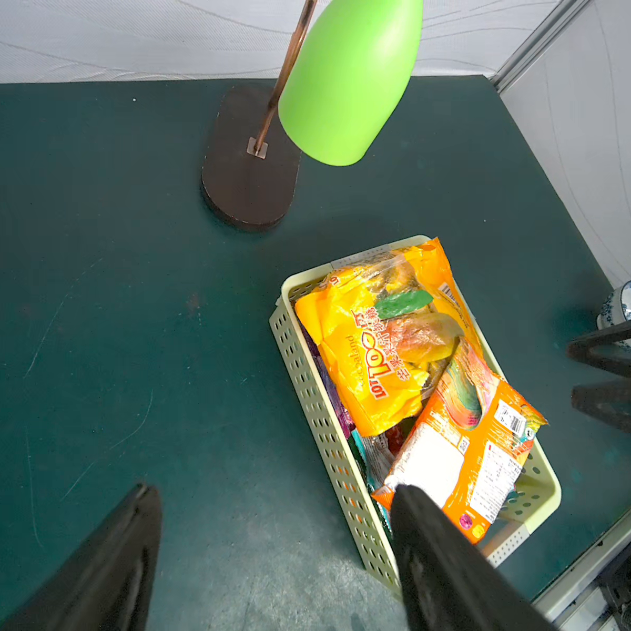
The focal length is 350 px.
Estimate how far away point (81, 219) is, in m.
0.381
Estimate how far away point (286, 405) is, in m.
0.385
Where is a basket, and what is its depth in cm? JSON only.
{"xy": [530, 505], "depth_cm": 35.4}
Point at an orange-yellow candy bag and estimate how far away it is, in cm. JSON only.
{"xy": [383, 316], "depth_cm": 32.4}
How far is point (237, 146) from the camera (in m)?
0.450
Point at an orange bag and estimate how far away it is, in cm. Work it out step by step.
Position in the image: (463, 454)
Edges: (418, 419), (518, 476)
Apparent size = sqrt((518 - 418)^2 + (476 - 419)^2) = 115 px
Real size: about 10.0 cm
Depth = focal length * real size / apparent size = 350 * 10.0 / 115 = 30.4 cm
